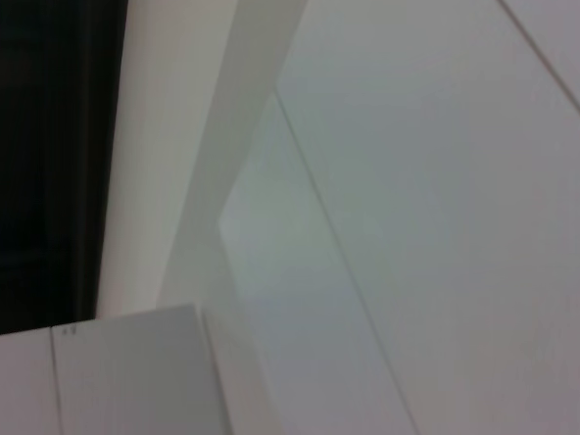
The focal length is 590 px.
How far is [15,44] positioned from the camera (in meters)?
2.077

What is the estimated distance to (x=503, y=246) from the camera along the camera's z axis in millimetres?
487

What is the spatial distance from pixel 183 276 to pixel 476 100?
1.067 meters

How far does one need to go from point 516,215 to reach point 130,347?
103.1cm

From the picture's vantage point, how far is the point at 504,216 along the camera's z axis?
48.0 centimetres

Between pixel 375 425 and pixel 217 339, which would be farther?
pixel 217 339

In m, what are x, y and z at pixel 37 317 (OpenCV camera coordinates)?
(-1.456, 0.580, 3.446)

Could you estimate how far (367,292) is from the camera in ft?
2.227

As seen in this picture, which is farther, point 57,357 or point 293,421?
point 57,357

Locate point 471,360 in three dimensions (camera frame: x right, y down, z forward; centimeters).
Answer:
(16.3, 12.8, 53.7)

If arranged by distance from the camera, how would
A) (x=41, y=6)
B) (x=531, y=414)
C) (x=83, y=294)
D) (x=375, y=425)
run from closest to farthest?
(x=531, y=414)
(x=375, y=425)
(x=41, y=6)
(x=83, y=294)

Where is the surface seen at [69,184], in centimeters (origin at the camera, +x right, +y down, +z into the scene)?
(-93.7, -13.9, 253.2)

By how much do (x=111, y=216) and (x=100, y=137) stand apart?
33.9 centimetres

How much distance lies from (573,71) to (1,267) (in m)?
3.384

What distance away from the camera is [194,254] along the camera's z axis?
1323 mm

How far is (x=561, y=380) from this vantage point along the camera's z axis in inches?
17.73

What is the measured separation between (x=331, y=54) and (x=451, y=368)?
0.356m

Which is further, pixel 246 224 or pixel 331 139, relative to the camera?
pixel 246 224

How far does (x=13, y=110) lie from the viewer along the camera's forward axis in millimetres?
2293

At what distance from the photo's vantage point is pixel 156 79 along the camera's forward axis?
143.7cm

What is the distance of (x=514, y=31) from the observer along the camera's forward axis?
0.425 metres

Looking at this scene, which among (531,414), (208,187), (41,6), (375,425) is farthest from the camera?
(41,6)

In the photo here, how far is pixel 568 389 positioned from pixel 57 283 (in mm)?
3345
